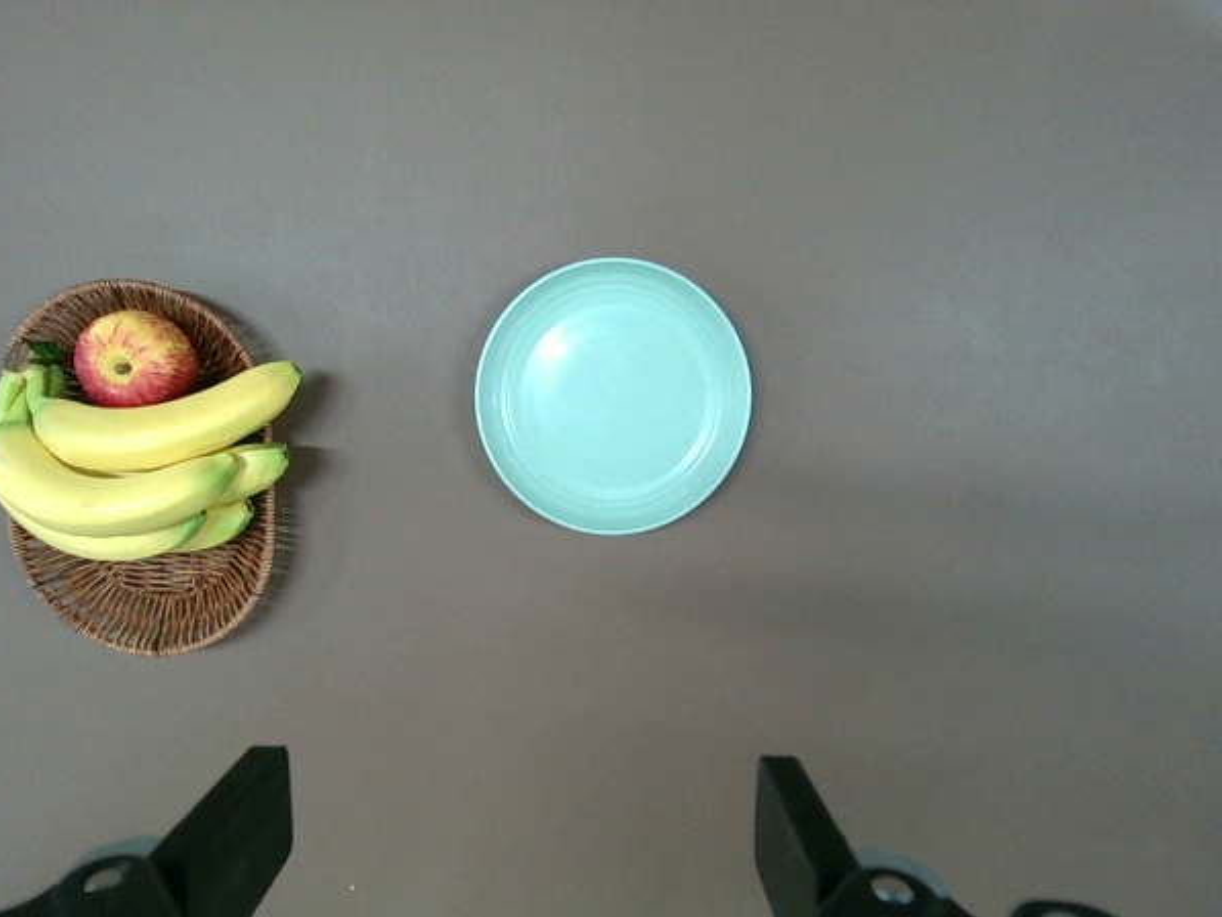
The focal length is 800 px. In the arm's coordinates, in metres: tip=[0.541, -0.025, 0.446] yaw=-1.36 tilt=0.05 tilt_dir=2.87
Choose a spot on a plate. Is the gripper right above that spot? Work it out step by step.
Plate: at (615, 394)
Where the gripper would land: (573, 507)
Gap right in the picture ≈ 0.032 m
Gap up in the picture ≈ 0.083 m
Picture right, in the arm's axes = (cos(yaw), sin(yaw)) = (cos(-1.36), sin(-1.36)) = (0.209, -0.978)
Picture up, in the arm's axes = (-sin(yaw), cos(yaw)) = (0.978, 0.209)
Move = gap right × picture right + gap up × picture up = 0.032 × (0.209, -0.978) + 0.083 × (0.978, 0.209) = (0.088, -0.014) m
New position = tip + move = (0.541, -0.025) + (0.088, -0.014) = (0.629, -0.039) m
Length of the move = √(0.088² + (-0.014)²) = 0.089 m
Lined up (within 0.02 m)? 0.089 ≥ 0.02, so no
